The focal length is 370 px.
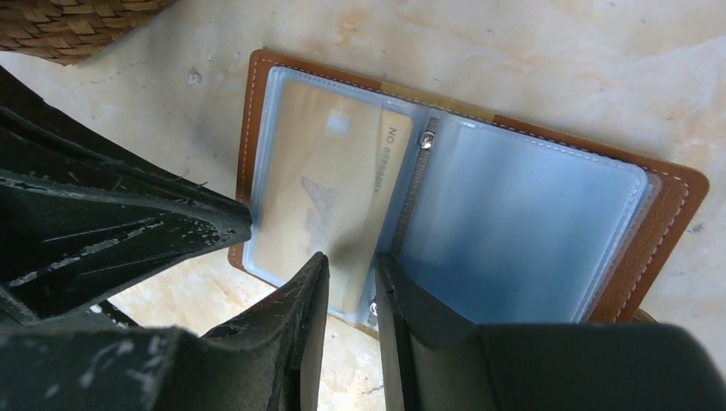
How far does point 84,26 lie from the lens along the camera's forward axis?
169 mm

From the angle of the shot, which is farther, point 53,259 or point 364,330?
point 364,330

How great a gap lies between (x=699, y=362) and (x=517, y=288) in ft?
0.315

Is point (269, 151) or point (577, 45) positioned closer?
point (577, 45)

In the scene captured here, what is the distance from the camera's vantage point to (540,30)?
116 millimetres

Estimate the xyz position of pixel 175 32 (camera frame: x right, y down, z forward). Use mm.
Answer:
(-89, -83, 175)

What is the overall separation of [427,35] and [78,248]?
0.144 metres

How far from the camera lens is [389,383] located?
0.327 feet

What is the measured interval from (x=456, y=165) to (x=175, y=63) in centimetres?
14.6

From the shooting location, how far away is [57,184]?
107 mm

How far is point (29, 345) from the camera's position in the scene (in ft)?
0.107

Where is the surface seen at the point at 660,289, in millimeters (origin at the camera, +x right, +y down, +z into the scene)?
(96, 26, 118)

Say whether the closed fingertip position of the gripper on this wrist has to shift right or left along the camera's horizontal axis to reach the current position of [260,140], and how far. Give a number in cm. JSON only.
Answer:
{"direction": "left", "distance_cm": 4.1}

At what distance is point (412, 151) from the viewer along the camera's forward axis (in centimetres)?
13.3

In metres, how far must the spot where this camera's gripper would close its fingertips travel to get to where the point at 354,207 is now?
0.021

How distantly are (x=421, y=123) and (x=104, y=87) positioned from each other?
183 millimetres

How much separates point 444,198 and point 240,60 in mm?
109

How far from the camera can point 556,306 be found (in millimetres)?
121

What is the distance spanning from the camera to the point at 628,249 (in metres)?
0.113

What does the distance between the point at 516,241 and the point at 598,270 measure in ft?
0.083

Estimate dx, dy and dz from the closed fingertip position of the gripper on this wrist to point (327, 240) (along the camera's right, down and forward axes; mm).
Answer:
(-11, -7, 7)

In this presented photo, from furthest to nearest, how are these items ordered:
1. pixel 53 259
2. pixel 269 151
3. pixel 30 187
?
pixel 269 151 → pixel 53 259 → pixel 30 187

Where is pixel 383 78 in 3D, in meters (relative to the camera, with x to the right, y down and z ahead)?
(0.007, -0.049, 0.139)

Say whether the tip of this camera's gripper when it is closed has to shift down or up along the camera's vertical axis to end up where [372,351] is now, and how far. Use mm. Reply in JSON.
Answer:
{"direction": "down", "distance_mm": 45}

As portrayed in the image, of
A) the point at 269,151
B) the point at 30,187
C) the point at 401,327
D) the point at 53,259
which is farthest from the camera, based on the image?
the point at 269,151

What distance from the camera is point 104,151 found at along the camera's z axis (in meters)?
0.125

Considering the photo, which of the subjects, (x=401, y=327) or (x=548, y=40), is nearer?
(x=401, y=327)
